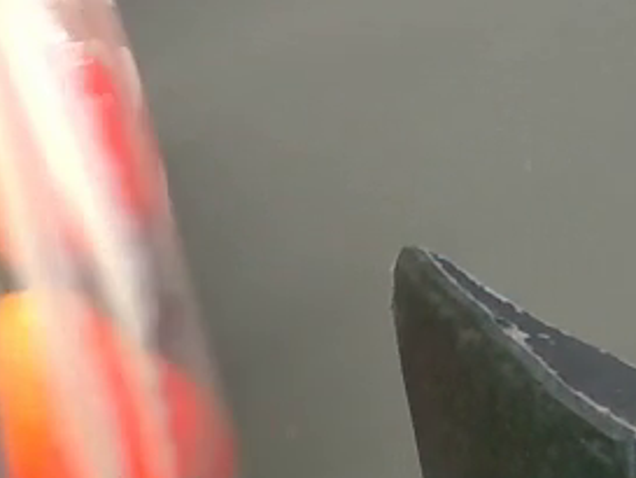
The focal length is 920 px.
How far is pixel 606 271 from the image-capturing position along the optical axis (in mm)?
457

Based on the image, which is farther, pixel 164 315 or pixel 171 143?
pixel 171 143

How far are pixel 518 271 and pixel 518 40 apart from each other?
0.164m

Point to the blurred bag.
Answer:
(45, 234)

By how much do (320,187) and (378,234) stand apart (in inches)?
1.50

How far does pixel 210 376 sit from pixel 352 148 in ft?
0.492

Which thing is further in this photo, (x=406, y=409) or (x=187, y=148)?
(x=187, y=148)

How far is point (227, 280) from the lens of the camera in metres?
0.423

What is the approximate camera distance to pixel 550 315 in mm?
438

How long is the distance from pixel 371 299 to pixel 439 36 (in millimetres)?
189

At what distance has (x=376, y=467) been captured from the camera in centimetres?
38.4

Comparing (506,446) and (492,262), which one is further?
(492,262)

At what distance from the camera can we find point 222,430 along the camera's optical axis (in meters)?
0.382

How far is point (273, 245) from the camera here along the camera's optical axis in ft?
1.437

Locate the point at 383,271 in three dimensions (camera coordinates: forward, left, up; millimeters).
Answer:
(439, -29, -14)

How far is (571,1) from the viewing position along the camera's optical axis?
573mm

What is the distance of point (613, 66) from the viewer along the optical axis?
543 mm

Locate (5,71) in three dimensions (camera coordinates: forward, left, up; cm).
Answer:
(16.2, 5.8, 3.1)
